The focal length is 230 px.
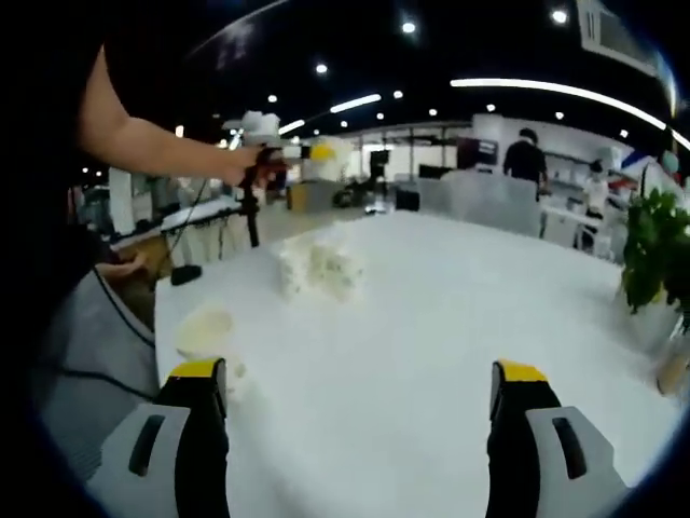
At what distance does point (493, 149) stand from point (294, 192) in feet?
13.923

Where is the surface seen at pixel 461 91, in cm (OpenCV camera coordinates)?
(205.1, -332.7, 315.2)

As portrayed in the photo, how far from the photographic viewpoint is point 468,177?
99.5 cm

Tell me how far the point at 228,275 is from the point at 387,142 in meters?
5.591

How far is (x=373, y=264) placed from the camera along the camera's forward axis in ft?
1.796

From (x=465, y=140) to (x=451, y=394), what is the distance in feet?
9.870

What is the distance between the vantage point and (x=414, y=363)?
257 millimetres

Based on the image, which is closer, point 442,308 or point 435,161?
point 442,308

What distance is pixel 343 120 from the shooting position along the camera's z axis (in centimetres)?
500.9

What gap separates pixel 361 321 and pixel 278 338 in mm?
128

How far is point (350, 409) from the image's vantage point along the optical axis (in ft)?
0.651

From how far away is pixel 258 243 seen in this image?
84.3 centimetres

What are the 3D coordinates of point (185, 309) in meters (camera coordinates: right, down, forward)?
(-0.339, 0.093, 0.355)

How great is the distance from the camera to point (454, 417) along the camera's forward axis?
6.98 inches

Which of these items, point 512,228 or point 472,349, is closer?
point 472,349

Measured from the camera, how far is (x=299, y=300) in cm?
40.1

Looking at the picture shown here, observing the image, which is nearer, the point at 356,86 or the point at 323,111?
the point at 356,86
